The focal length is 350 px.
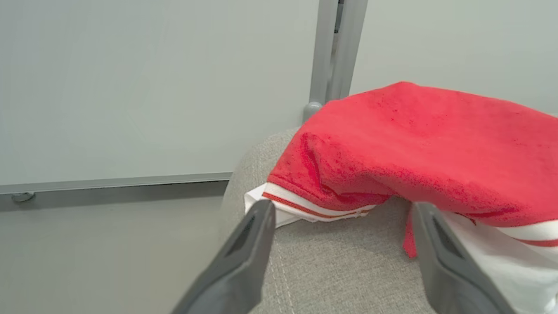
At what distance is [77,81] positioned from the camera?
57.4 centimetres

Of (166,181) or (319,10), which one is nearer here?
(319,10)

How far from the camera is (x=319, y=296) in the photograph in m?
0.219

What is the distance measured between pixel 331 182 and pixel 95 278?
0.553 metres

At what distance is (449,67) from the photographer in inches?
25.57

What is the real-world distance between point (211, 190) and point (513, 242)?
2.283ft

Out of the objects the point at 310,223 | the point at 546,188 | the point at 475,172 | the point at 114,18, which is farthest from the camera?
the point at 114,18

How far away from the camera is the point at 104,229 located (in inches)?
27.48

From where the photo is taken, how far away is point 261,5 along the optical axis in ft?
1.801

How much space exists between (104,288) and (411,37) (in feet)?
2.226

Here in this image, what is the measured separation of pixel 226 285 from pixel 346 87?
0.604 m

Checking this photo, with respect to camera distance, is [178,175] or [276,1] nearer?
[276,1]

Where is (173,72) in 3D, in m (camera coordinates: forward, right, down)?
(0.588, -0.164, -0.133)

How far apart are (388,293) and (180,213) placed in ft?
1.970

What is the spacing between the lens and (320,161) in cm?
22.0

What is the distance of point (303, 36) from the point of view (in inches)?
22.92

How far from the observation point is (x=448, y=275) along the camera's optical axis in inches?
2.90

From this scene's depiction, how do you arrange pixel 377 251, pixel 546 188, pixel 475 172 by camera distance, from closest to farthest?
pixel 546 188, pixel 475 172, pixel 377 251

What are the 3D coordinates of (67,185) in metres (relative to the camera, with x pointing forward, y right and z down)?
(0.678, -0.381, 0.053)

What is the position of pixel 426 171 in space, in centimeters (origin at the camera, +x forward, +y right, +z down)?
(17.8, 8.0, 0.8)

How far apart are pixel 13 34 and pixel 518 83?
0.896 m

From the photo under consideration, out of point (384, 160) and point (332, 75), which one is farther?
point (332, 75)

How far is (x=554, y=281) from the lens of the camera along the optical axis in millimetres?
147
